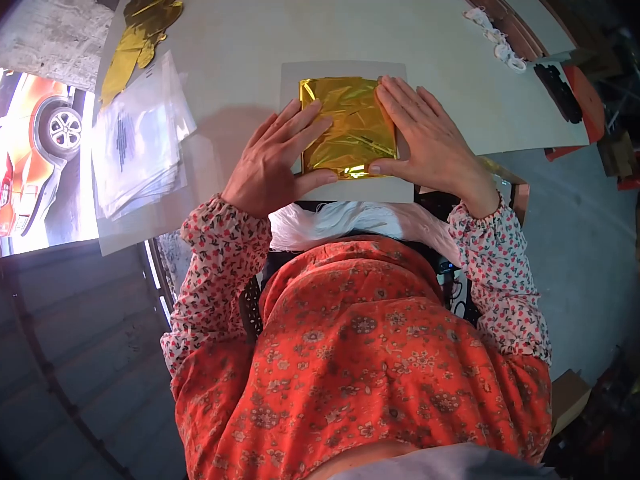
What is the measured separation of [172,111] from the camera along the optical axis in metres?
0.288

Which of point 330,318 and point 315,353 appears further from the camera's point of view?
point 330,318

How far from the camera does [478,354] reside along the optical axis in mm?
198

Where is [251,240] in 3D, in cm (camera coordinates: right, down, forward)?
(-7.4, 0.0, 25.8)

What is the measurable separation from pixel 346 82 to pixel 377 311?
282 millimetres

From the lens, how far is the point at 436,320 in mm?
243

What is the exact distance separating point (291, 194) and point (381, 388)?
219mm

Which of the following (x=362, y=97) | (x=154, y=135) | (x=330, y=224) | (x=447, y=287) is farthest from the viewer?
(x=447, y=287)

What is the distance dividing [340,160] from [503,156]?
124.3cm

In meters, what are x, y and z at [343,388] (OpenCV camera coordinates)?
(0.023, 0.142, 0.202)

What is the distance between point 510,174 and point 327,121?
108.7cm

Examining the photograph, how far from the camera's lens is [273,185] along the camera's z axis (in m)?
0.246

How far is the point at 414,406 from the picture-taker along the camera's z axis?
6.57 inches

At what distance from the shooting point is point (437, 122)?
0.242 m

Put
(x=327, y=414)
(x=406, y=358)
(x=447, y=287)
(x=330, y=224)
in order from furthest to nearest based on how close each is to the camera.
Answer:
(x=447, y=287), (x=330, y=224), (x=406, y=358), (x=327, y=414)

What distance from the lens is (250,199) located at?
24.4cm

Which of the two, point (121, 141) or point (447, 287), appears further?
point (447, 287)

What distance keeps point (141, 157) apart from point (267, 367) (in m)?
0.363

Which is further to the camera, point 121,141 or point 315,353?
point 121,141

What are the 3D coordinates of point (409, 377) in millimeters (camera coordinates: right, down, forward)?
(88, 134, 201)

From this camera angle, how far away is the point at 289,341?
251mm

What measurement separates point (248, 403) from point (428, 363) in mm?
181

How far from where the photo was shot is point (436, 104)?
247 millimetres
